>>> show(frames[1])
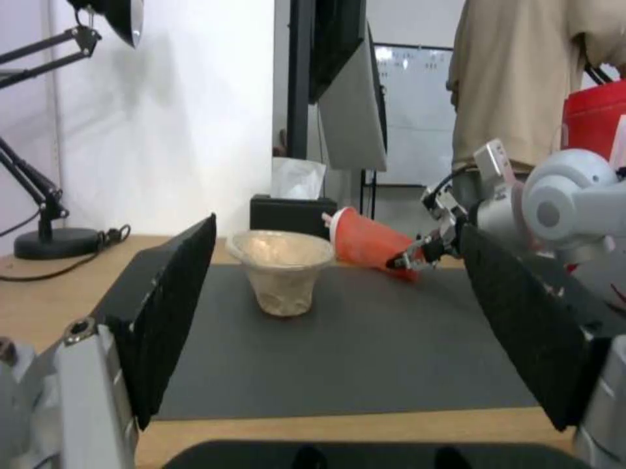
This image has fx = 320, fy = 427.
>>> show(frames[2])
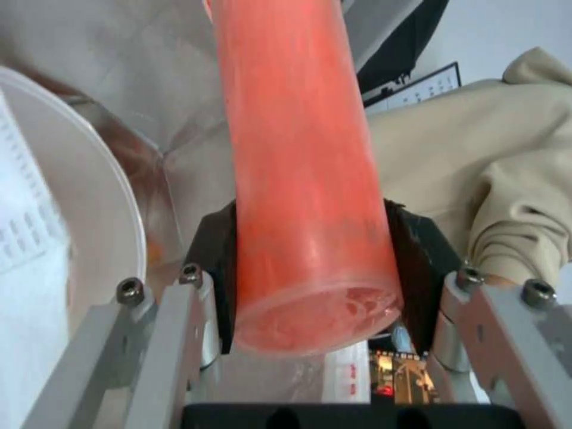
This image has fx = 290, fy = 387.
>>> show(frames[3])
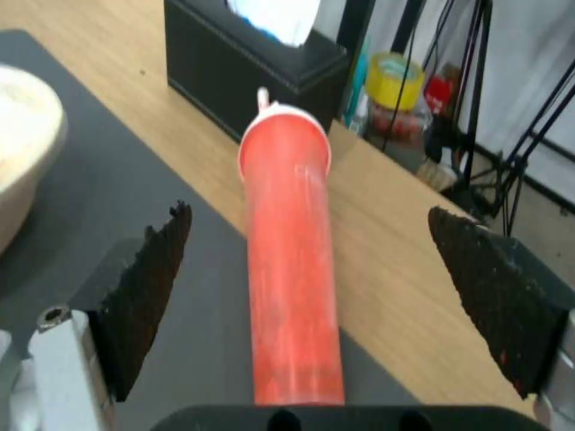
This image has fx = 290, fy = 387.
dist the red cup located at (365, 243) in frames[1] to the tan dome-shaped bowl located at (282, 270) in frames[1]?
0.289 meters
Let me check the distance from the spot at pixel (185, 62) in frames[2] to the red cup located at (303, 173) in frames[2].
0.244 meters
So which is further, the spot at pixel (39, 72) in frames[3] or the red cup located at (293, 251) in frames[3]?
the spot at pixel (39, 72) in frames[3]
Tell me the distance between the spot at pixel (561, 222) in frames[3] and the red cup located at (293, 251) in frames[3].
2.504 meters
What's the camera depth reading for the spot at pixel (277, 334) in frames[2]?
0.118 meters
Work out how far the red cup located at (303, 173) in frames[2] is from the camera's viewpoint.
0.104 meters
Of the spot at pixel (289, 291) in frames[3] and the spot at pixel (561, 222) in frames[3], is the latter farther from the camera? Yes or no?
yes
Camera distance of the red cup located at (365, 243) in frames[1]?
0.618 meters
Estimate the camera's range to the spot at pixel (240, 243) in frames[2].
0.111 meters
